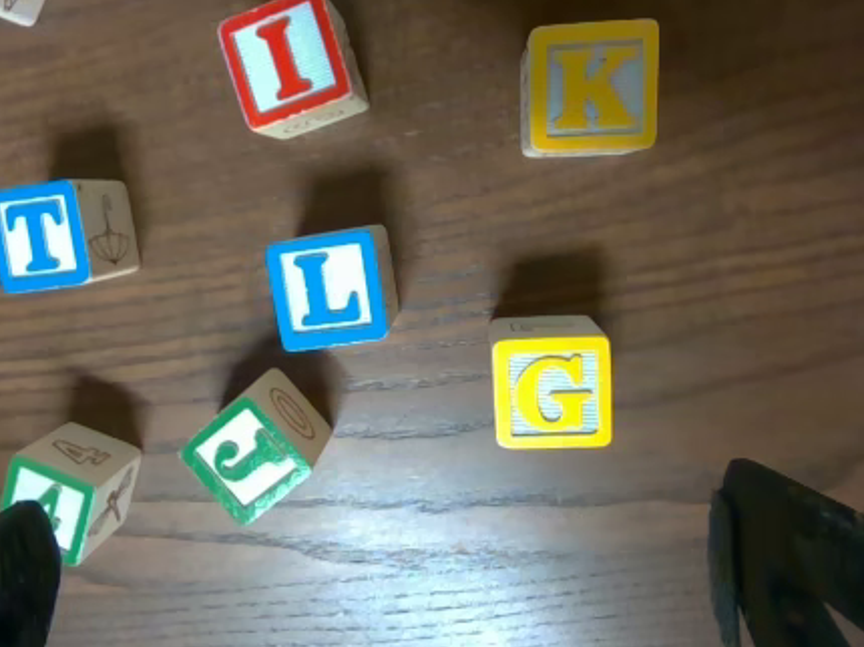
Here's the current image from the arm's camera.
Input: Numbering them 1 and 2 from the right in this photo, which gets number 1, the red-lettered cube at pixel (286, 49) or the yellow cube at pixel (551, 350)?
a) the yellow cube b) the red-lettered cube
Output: a)
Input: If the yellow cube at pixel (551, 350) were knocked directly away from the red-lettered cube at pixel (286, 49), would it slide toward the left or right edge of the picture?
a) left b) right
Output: b)
